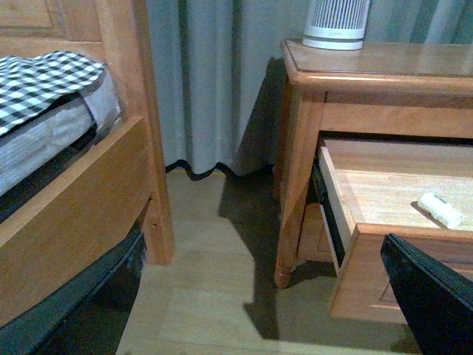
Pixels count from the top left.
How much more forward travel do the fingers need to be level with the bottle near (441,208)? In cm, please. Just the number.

18.1

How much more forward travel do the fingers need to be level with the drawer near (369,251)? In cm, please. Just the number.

11.6

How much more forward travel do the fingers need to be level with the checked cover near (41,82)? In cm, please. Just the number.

30.5

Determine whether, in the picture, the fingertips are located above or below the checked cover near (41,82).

below

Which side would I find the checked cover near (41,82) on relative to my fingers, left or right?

left

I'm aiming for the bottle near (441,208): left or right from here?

right

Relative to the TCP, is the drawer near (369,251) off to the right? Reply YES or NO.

YES

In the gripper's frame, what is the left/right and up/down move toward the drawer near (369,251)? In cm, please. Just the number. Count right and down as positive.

10.9, 11.3

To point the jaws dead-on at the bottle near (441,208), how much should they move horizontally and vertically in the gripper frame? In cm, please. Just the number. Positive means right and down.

21.3, 11.4

